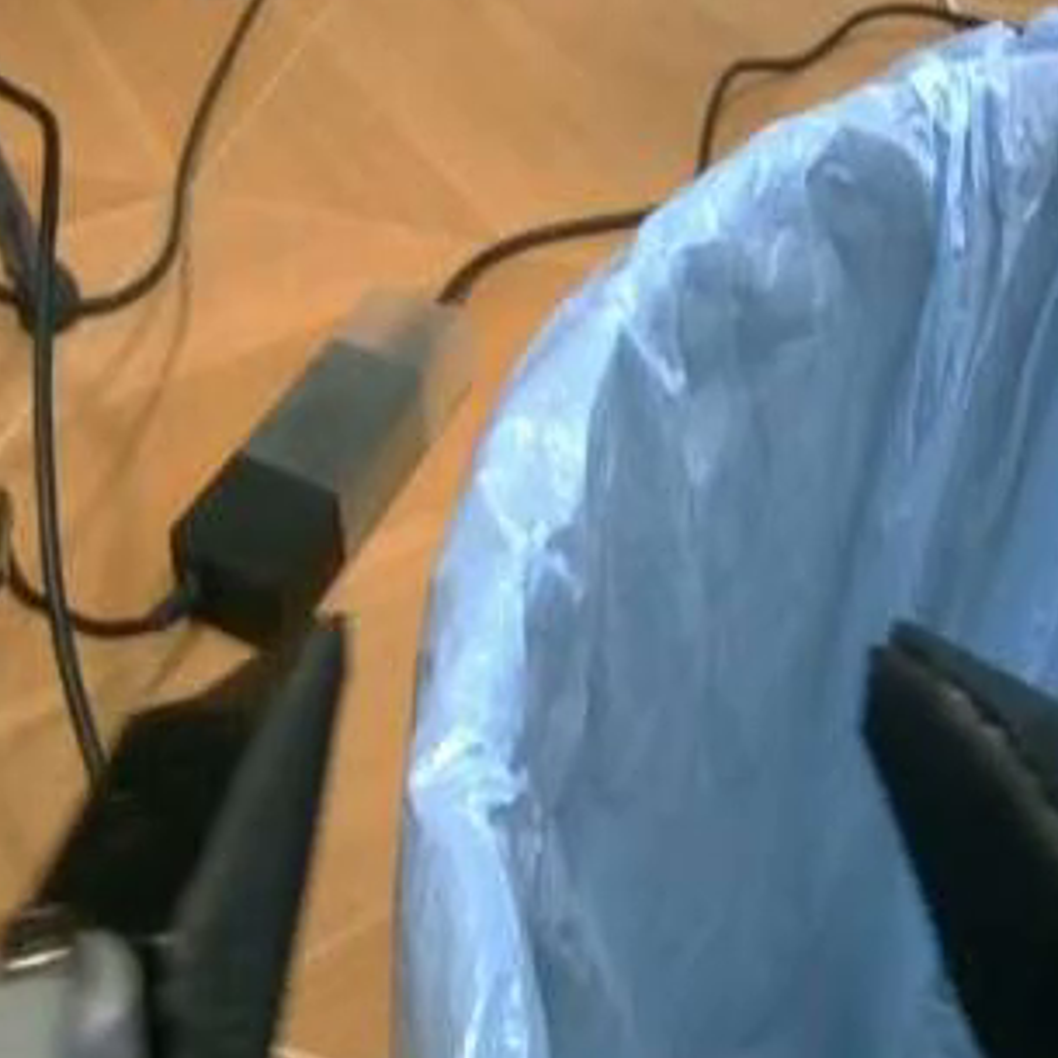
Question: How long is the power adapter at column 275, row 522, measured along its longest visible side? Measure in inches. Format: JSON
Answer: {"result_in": 6.6}

